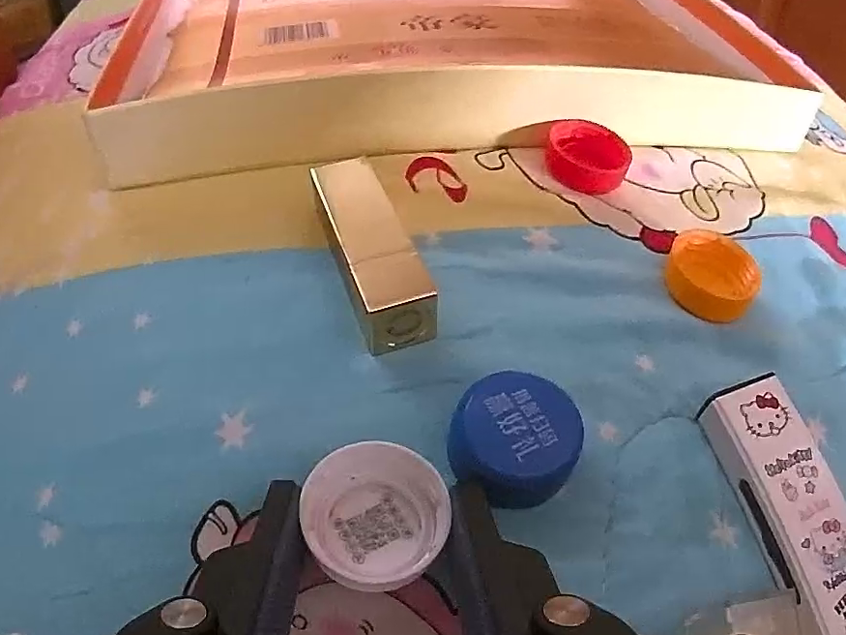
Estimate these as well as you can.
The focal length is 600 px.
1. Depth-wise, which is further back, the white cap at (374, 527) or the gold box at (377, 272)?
The gold box
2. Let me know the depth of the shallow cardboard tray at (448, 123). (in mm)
196 millimetres
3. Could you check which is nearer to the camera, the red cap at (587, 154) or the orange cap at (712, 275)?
The orange cap
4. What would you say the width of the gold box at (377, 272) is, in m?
0.020 metres
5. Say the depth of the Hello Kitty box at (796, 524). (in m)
0.109 metres
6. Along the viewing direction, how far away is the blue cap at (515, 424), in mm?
124 millimetres
